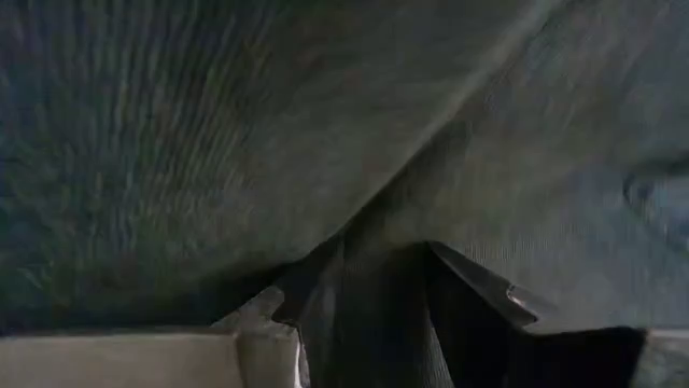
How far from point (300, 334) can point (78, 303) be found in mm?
67

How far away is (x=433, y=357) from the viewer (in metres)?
0.105

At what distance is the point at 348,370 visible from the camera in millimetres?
102

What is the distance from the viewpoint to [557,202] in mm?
120

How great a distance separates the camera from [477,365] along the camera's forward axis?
7.1 cm

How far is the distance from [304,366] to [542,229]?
9.3 centimetres

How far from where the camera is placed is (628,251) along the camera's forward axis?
0.385 ft

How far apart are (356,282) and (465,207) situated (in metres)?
0.043

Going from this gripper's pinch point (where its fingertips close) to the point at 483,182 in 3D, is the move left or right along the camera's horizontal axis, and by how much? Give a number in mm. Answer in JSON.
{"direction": "right", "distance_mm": 35}

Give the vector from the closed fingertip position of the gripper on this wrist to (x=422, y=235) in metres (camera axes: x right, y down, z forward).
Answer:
(0.014, -0.006, 0.002)

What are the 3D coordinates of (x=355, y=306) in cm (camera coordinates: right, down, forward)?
(0.3, 3.3, 10.5)

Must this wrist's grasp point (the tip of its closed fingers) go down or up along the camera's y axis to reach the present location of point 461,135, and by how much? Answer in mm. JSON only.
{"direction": "up", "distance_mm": 39}

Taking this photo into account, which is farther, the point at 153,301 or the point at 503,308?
the point at 153,301

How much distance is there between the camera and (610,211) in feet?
0.396

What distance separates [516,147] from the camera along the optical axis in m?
0.118

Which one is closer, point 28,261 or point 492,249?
point 28,261

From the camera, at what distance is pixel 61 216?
3.28 inches

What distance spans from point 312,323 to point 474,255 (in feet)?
0.214

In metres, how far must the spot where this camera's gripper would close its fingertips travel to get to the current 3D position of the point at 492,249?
0.038

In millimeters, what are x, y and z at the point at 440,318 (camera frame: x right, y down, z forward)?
(24, 32, 90)

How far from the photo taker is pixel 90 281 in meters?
0.088

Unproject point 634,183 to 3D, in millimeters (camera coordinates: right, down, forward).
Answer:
(103, -4, 123)

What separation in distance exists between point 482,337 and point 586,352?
2.8cm

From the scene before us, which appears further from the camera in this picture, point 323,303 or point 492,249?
point 492,249
